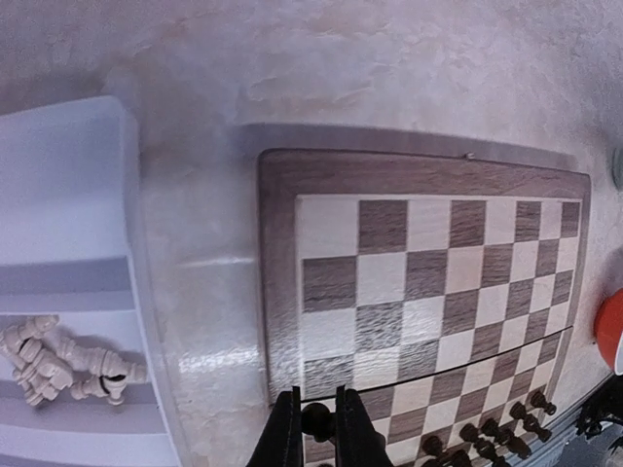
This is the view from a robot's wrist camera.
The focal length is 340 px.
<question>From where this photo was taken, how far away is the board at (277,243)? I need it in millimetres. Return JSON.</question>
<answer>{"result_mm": 172}</answer>
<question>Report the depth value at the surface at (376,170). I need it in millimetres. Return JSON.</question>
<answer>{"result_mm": 180}</answer>
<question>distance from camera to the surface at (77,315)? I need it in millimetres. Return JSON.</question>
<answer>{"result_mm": 169}</answer>
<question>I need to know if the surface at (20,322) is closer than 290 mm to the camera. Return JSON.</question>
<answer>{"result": true}</answer>
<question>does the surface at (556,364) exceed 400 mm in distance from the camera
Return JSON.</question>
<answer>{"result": false}</answer>
